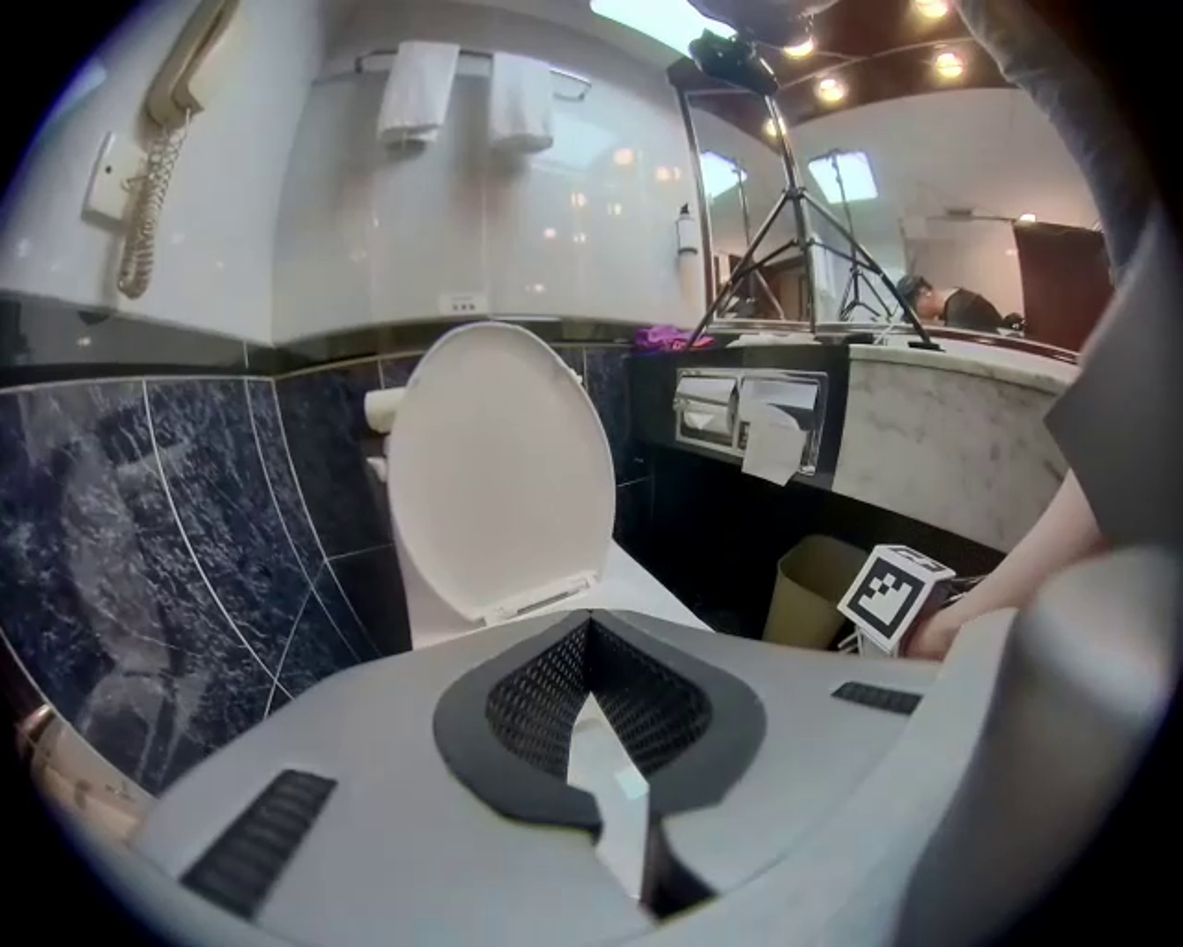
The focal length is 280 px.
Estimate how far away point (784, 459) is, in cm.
41.6
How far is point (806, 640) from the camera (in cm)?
51.9
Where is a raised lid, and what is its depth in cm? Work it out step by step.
Location: (500, 461)
Edge pixels: (391, 500), (606, 436)
Apparent size = √((606 - 391)² + (500 - 436)²) = 224 px
True size ≈ 34.9 cm
Distance from the camera = focal length × true size / apparent size = 280 × 34.9 / 224 = 43.6 cm
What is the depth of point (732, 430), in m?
0.501
